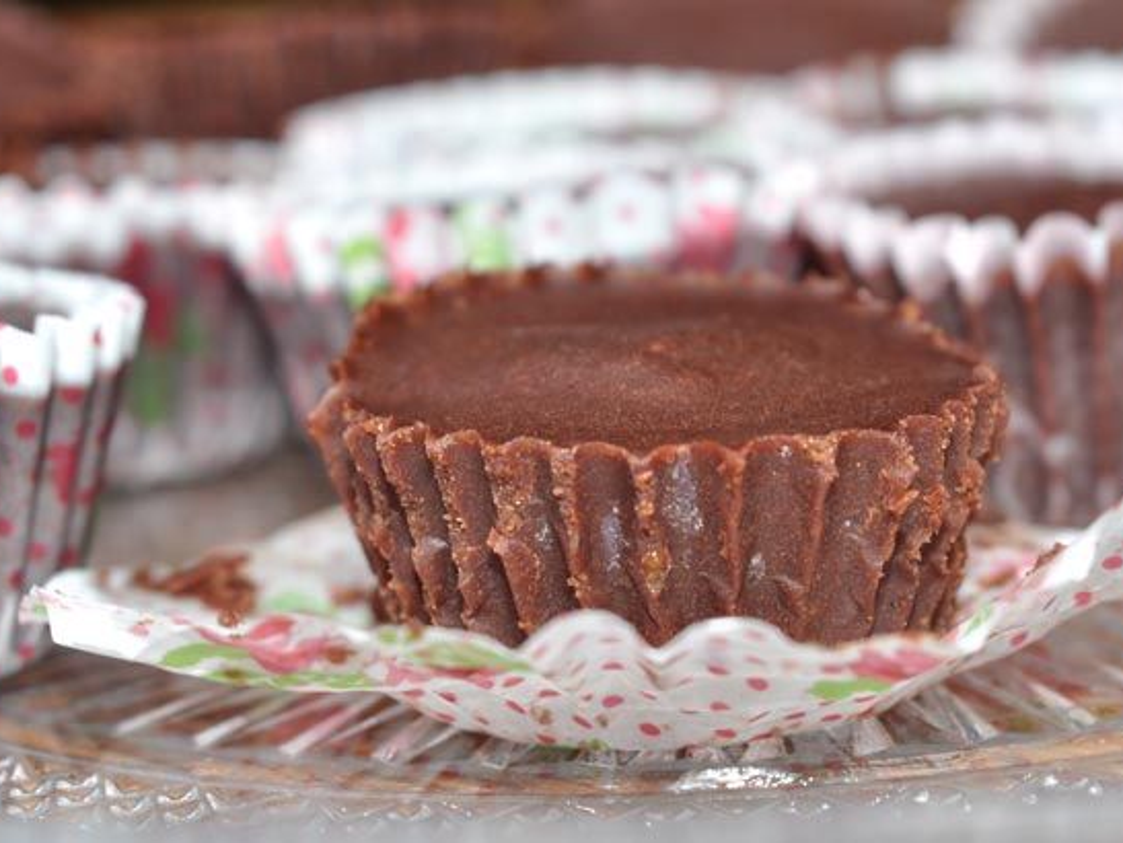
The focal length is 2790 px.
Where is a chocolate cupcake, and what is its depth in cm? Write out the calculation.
Position in the image: (657, 453)
Opposite edges: (311, 428), (984, 471)
Apparent size = √((984 − 311)² + (471 − 428)²) = 674 px
Actual size ≈ 4.5 cm
Distance from the camera = focal length × actual size / apparent size = 2790 × 4.5 / 674 = 18.6 cm
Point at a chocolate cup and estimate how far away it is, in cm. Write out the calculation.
Position in the image: (667, 515)
Opposite edges: (346, 508), (969, 515)
Apparent size = √((969 − 346)² + (515 − 508)²) = 623 px
Actual size ≈ 4.1 cm
Distance from the camera = focal length × actual size / apparent size = 2790 × 4.1 / 623 = 18.4 cm
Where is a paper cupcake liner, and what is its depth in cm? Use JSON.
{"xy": [698, 661], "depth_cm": 17.2}
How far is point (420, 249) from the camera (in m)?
0.241
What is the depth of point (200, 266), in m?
0.252
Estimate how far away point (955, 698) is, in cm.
19.5
